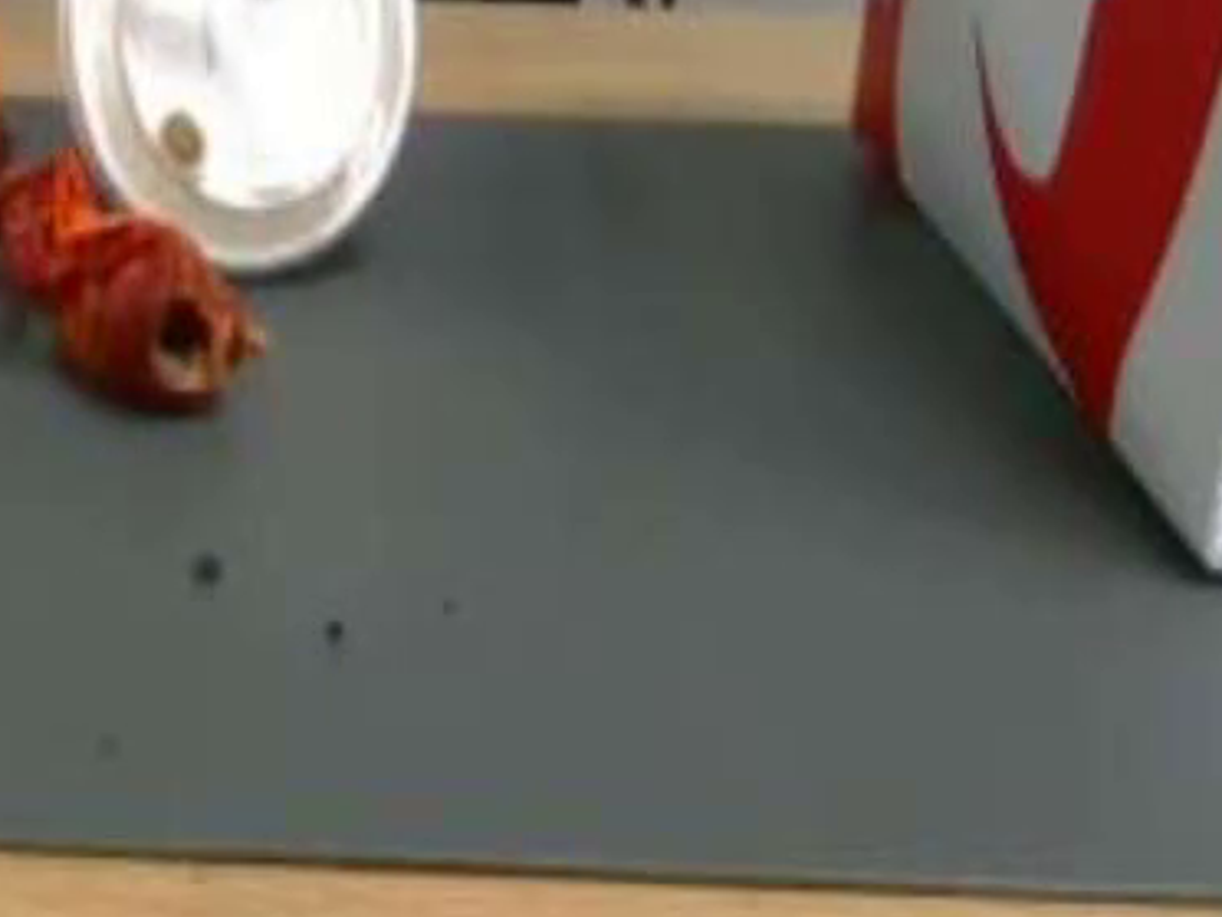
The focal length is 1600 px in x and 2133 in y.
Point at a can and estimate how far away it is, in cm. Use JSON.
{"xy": [241, 18], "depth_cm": 40.0}
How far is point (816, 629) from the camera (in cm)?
26.8
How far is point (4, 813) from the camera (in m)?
0.22
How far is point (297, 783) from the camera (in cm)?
23.0
